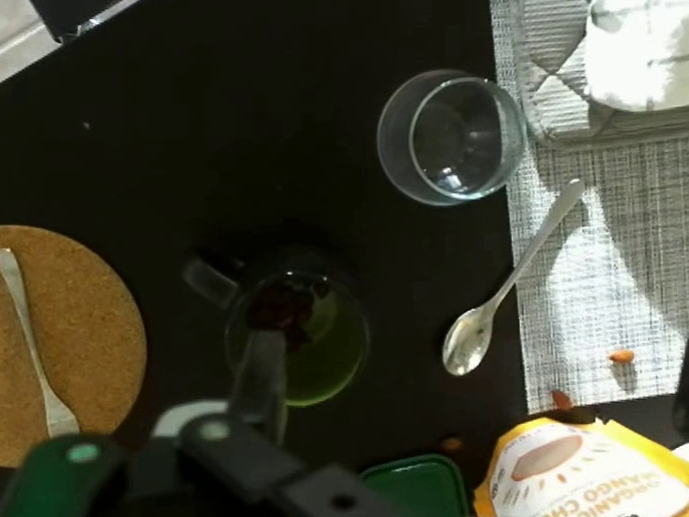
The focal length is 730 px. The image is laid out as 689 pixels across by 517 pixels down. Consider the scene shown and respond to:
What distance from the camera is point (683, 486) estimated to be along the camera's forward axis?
43.1 centimetres

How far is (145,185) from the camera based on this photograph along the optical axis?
53.2 cm

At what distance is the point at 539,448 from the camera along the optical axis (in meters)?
0.537

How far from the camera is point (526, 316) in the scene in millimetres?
569

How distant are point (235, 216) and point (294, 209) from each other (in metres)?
0.044

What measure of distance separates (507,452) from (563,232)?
0.173 meters

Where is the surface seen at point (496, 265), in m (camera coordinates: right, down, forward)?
(0.115, 0.005, 0.560)

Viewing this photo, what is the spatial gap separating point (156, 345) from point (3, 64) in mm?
927

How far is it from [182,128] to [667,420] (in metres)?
0.441

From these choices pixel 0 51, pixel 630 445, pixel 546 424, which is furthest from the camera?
pixel 0 51

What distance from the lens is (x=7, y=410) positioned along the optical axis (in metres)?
0.549

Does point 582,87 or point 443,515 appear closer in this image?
point 582,87

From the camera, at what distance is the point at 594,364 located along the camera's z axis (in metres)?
0.579

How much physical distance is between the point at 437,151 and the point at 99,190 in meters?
0.245

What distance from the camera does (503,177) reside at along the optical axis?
1.487 ft

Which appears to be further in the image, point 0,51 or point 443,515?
point 0,51

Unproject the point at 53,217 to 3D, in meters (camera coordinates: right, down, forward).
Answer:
(-0.211, -0.029, 0.532)

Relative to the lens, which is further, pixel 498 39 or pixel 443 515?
pixel 443 515

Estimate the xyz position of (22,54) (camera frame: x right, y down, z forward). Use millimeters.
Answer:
(-552, -349, 1263)

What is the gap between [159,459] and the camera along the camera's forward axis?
11.3 centimetres

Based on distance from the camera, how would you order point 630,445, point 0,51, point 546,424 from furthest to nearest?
point 0,51
point 546,424
point 630,445

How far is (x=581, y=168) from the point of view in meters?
0.553

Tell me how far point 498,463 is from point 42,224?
386 mm
